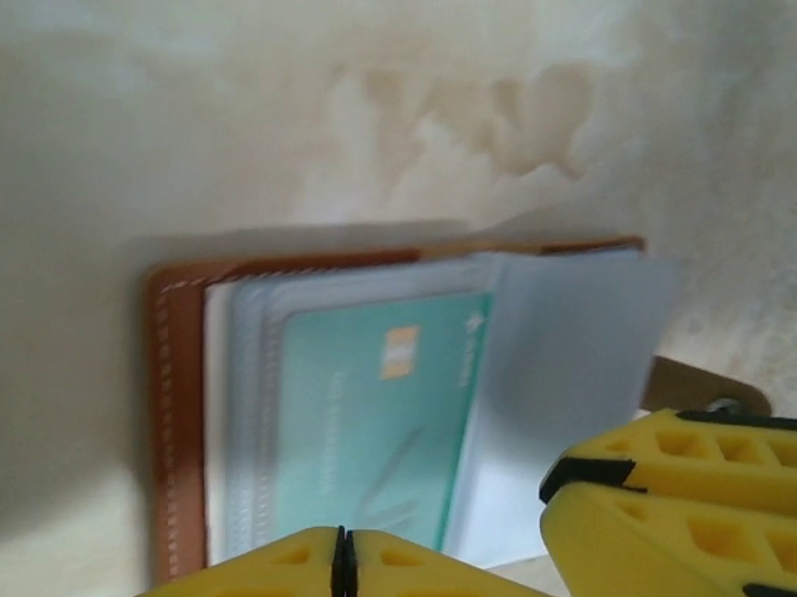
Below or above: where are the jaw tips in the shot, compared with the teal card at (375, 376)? below
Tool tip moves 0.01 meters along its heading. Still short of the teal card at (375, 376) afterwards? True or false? true
